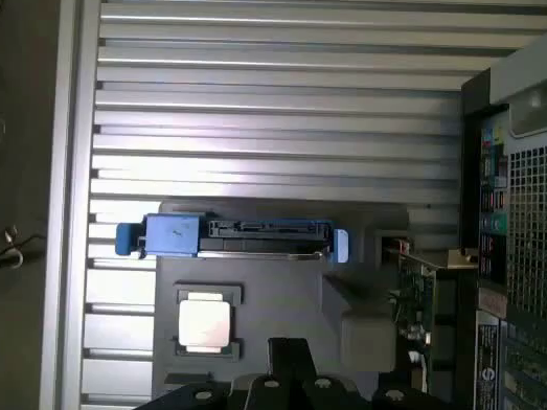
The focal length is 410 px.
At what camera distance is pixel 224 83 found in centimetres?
36.1

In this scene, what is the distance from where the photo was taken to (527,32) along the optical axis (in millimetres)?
368

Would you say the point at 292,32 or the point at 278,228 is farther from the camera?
the point at 292,32

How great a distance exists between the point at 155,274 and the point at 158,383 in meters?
0.09

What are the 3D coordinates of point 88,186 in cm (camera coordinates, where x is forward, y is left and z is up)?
(35.8, 16.5, 1.6)

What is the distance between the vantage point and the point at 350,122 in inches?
14.29

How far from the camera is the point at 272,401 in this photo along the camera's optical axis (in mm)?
99

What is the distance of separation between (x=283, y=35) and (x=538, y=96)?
20.4 cm

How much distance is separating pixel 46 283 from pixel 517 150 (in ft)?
1.29

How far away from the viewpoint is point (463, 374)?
34.8 cm

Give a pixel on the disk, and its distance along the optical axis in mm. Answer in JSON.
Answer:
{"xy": [235, 235], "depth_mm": 206}

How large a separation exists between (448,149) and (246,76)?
18.9 centimetres

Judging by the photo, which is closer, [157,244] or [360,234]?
[157,244]

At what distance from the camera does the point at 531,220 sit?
283 mm

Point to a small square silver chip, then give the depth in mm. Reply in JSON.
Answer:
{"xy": [204, 320], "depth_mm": 336}

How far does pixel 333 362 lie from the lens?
350 mm

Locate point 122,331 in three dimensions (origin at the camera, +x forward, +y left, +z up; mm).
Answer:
(357, 132, -110)

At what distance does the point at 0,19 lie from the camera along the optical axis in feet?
3.88

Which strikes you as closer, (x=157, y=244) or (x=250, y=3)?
(x=157, y=244)
